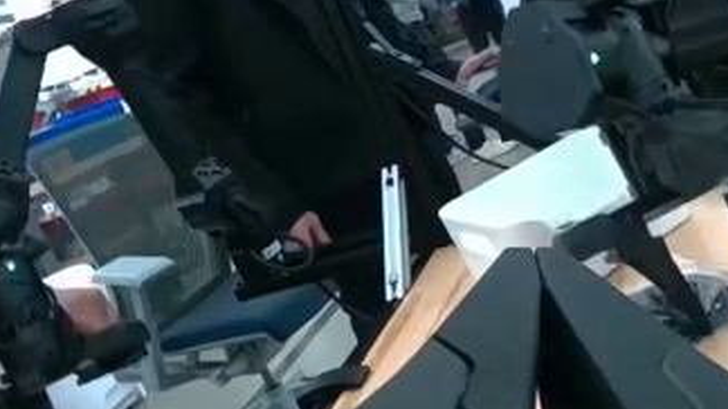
viewer distance to the spot at (654,347) = 7.1 cm
the spot at (419,77) or the spot at (367,230) nearer camera = the spot at (419,77)
the spot at (153,212) to the spot at (654,347) straight line = 223.8 cm
farther from viewpoint the spot at (153,212) vs the spot at (450,108) = the spot at (153,212)
